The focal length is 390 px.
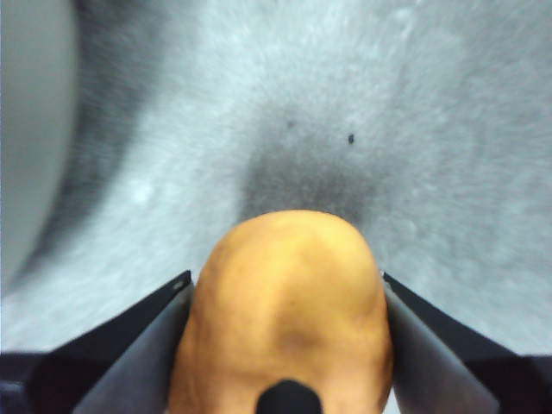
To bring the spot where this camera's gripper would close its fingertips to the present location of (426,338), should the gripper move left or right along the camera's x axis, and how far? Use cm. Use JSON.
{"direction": "right", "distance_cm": 3.4}

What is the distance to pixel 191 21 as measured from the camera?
159 mm

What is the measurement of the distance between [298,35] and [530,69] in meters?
0.09

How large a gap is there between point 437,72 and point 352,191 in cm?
5.5

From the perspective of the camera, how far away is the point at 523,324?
15.1 cm

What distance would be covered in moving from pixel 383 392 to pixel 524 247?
0.09 m

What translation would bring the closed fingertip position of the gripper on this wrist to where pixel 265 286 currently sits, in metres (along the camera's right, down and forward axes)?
(-0.004, -0.008, -0.047)

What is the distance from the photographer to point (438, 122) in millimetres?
150

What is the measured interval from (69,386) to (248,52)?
0.13 metres

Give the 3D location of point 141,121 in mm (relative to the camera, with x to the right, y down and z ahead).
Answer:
(-59, -36, 164)

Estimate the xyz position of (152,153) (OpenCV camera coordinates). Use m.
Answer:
(-0.055, -0.022, 0.164)

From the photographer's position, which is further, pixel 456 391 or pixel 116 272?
pixel 116 272

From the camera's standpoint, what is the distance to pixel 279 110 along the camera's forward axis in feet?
0.52

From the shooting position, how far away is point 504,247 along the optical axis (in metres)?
0.15

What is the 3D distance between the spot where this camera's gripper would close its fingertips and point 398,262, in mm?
51

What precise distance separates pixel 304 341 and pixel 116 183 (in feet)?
0.39

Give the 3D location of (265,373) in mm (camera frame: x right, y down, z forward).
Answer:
(-4, 34, 80)

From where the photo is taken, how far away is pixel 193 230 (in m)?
0.16

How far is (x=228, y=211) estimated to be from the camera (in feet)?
0.53

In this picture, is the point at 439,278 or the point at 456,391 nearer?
the point at 456,391

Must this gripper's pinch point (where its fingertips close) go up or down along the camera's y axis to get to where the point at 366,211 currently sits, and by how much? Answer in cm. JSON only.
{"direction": "up", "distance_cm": 2.4}

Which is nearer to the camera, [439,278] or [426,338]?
[426,338]

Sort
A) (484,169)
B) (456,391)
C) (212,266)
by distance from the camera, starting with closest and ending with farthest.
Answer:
(456,391)
(212,266)
(484,169)

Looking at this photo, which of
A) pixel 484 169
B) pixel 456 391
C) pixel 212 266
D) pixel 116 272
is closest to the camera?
pixel 456 391

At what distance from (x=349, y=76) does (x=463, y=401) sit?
0.12 m

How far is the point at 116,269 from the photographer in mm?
170

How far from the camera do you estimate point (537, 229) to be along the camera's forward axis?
0.15 m
